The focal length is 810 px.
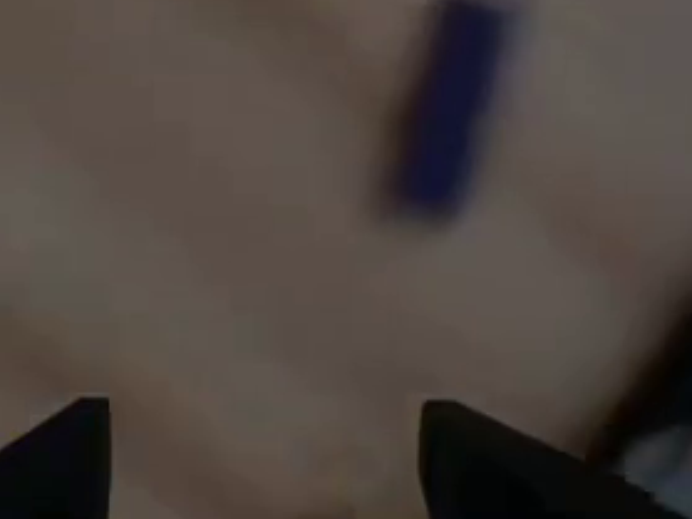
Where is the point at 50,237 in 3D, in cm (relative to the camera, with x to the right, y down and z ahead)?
(-9.3, -0.7, 24.3)

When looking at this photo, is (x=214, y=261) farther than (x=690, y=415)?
No

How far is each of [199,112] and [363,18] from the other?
0.208ft

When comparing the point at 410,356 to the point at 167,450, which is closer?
the point at 167,450

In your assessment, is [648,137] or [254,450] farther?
[648,137]

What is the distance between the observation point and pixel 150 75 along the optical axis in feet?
0.828

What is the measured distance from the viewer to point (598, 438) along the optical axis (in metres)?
0.299

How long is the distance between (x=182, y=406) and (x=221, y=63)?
0.367 ft

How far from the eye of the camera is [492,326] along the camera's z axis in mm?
288

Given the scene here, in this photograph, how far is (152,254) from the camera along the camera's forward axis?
25.3 centimetres

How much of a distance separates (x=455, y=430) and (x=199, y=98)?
0.609ft

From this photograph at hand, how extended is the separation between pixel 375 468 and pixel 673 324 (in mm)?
118

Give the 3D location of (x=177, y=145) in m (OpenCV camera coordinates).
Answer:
(-0.055, -0.037, 0.255)

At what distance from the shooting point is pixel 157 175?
0.253 meters

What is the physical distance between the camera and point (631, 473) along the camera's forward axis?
0.285 meters

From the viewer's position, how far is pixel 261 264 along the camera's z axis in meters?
0.264

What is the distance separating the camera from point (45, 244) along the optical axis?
242mm

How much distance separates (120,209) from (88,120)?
0.099 feet

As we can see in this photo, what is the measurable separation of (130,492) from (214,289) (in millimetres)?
72

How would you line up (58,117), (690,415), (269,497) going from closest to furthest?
1. (58,117)
2. (269,497)
3. (690,415)

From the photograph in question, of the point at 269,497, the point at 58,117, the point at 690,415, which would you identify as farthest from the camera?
the point at 690,415

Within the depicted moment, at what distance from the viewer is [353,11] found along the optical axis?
273 millimetres

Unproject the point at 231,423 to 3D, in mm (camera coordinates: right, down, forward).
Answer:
(-38, 54, 261)
